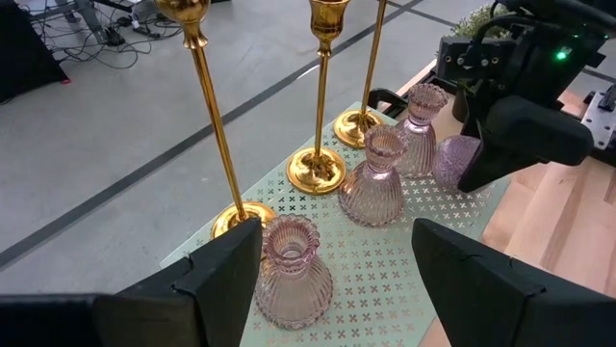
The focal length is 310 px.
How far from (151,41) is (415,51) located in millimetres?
2036

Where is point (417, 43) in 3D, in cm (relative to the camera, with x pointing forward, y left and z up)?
(243.2, -83.6, 104.0)

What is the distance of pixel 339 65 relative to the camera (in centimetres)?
222.3

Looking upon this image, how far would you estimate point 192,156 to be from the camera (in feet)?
5.429

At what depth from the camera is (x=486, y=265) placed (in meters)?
0.071

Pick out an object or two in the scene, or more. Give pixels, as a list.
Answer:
- pink glass vases (373,180)

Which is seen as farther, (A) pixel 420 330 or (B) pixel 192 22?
(A) pixel 420 330

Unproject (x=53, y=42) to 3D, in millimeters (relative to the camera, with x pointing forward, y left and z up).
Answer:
(2305, 1923, 999)

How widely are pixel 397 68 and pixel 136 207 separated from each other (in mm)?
1860

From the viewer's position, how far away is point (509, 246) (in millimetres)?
448

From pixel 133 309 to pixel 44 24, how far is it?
10.355ft

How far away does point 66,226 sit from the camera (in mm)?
1390

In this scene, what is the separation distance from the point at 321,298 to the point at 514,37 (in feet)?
0.890

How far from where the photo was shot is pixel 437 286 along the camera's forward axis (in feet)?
0.296

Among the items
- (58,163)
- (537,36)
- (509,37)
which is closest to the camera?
(537,36)

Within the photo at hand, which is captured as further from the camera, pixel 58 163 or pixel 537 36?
pixel 58 163

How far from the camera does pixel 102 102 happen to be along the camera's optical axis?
1.944 m

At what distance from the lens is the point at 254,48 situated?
236.6cm
